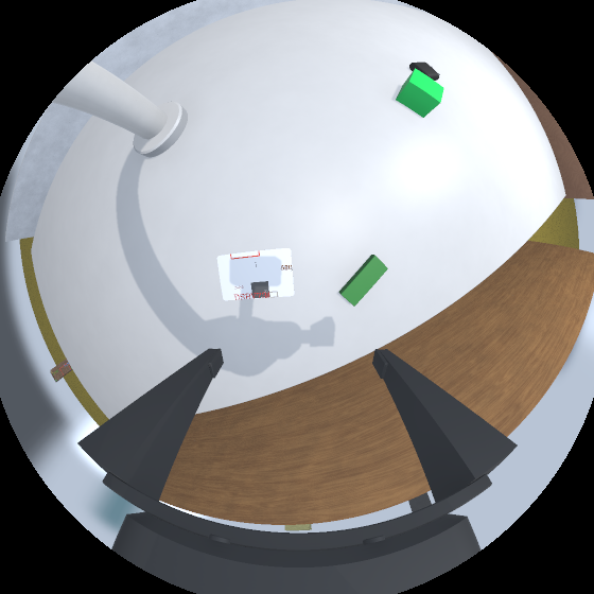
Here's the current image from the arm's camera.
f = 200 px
Counting only the direction the gripper points, the card is ahead of the jaw tips by 108 mm.
The along-axis distance from the fingertips to the spot at pixel <251, 391> works out to 109 mm.
In the end effector's own frame, reaching the block at <363, 280> takes a move of 70 mm to the right, 33 mm up and 95 mm forward.
Relative to the end effector, the card falls on the left.
From the current fingertip position, the spot at pixel <258, 501> is reached by moving 81 mm to the left, 403 mm down and 10 mm forward.
Relative to the gripper, the spot at pixel <251, 391> is on the left.
